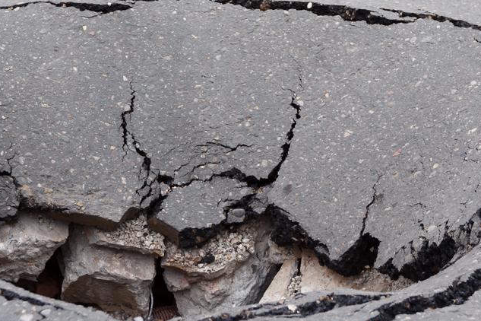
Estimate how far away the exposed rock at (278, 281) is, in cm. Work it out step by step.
Edge pixels: (295, 258), (268, 302)
Real span ≈ 26.2 cm
Span in the image = √((295 - 268)² + (302 - 258)²) = 52 px
Focal length ≈ 740 px
Distance = focal length · real span / span in the image = 740 · 26.2 / 52 = 372.8 cm
